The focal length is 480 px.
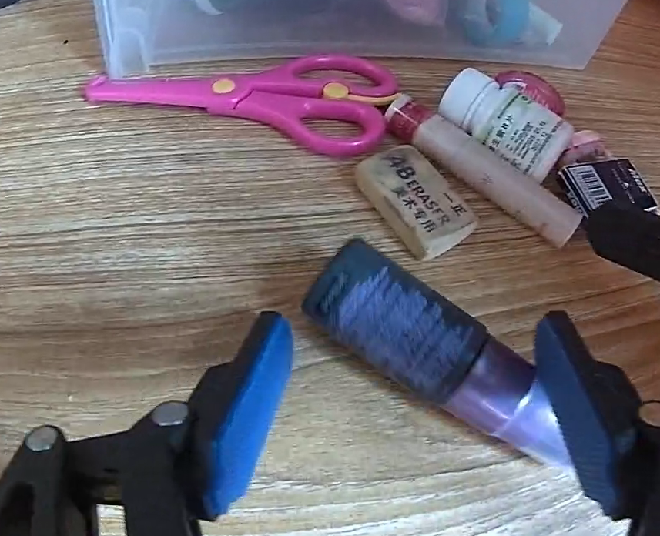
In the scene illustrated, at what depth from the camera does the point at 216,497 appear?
0.07 metres

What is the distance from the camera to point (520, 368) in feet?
0.37

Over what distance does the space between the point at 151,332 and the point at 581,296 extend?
14.2cm

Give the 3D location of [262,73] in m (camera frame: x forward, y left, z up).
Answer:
(0.181, 0.030, 0.078)

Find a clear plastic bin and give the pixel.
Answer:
[339,28]

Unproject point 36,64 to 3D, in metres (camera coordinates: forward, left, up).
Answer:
(0.183, 0.148, 0.090)

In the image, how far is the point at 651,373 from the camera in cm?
13.6

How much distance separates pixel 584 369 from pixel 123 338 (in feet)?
0.39

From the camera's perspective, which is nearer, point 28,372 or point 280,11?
point 28,372

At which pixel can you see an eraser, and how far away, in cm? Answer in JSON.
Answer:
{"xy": [416, 205], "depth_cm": 15.1}

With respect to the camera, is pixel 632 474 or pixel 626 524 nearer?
pixel 632 474

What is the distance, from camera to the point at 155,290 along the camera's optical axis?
138 mm

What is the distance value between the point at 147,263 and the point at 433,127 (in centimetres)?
11.1

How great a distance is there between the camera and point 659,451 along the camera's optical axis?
2.27 inches

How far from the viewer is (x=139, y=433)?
76 millimetres

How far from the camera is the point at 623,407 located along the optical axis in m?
0.07

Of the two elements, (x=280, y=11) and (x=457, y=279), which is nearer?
(x=457, y=279)

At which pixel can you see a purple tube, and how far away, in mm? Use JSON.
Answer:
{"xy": [416, 340], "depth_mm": 112}

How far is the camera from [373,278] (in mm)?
117

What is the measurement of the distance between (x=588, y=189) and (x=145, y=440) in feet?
0.53

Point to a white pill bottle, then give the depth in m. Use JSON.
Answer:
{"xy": [504, 124], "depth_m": 0.157}
